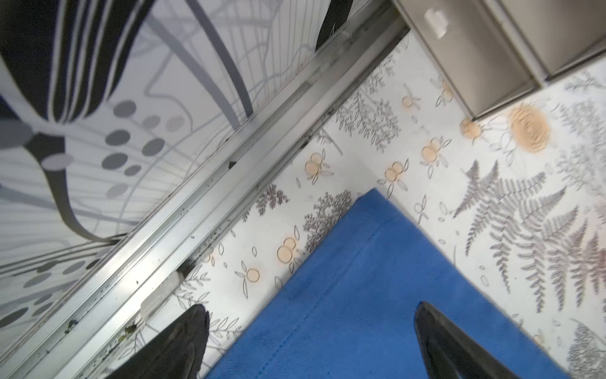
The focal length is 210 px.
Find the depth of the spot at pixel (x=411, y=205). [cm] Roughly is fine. 16 centimetres.
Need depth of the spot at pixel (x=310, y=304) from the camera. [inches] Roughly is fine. 6 inches.
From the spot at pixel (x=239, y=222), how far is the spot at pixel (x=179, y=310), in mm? 63 millimetres.
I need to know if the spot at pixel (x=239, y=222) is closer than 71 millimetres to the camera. No.
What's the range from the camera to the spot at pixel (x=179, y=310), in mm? 136 millimetres.
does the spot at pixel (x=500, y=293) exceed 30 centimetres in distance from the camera No.
